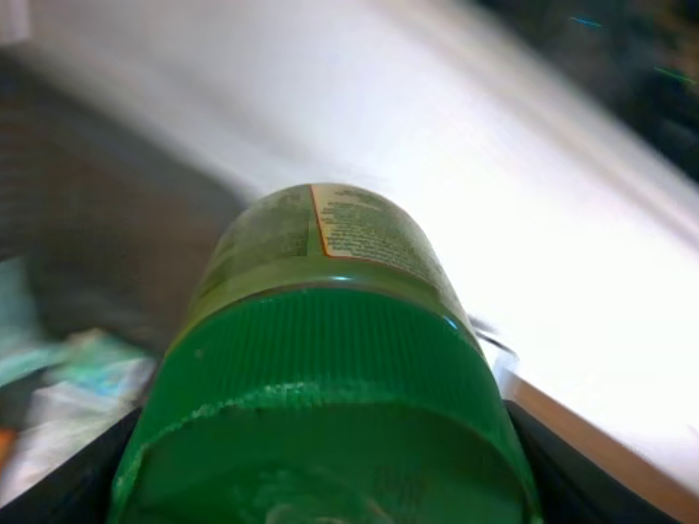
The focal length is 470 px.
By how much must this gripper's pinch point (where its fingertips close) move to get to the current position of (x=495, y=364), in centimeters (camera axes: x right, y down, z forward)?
(21.8, 11.7, 60.6)

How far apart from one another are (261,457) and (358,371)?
1.9cm

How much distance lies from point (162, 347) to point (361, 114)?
34.7 cm

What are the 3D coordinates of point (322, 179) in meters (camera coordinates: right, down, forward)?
(-0.037, -0.111, 0.636)

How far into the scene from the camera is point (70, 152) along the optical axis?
19.24 inches

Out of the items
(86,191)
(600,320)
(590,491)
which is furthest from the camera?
(600,320)

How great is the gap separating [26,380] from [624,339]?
736mm

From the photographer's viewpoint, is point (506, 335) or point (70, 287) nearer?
point (70, 287)

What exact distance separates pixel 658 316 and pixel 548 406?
286mm

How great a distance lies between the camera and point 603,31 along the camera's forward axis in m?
0.503

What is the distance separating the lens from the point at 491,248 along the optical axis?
626 mm

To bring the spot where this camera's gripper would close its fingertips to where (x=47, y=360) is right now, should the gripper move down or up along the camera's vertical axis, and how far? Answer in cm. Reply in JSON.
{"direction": "down", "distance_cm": 6.2}

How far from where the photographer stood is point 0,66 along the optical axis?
1.506 feet

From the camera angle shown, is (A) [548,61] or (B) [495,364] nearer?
(A) [548,61]

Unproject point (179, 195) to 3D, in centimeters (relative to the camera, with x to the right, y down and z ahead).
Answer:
(-19.5, -7.6, 53.4)

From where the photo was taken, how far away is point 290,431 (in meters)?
0.070

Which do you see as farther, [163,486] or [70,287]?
[70,287]

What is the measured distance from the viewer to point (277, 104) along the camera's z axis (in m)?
0.568

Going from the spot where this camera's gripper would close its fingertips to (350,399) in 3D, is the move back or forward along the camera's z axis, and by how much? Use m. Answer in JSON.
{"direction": "back", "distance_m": 0.026}

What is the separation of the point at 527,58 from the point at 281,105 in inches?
10.84

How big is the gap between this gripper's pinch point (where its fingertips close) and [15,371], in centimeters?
45.3

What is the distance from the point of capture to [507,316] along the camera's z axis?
0.720 meters

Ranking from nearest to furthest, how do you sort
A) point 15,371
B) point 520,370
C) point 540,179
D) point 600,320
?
1. point 15,371
2. point 540,179
3. point 600,320
4. point 520,370

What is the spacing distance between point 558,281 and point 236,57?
0.491 metres

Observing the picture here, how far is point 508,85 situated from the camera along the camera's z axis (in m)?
0.461

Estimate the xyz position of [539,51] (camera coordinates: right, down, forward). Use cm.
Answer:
(19.3, -21.4, 48.7)

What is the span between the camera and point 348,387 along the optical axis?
0.069m
